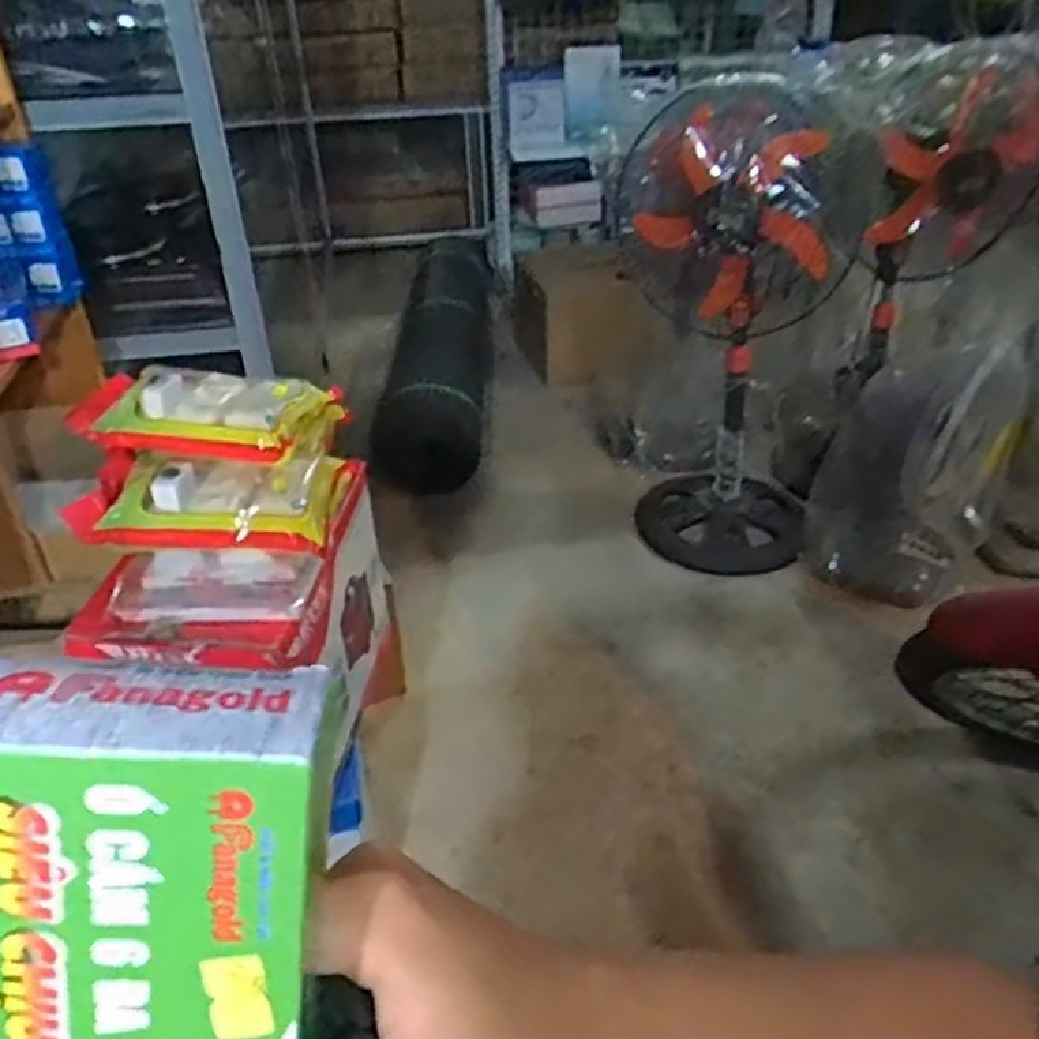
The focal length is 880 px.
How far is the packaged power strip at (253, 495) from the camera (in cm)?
90.0
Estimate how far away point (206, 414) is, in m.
0.942
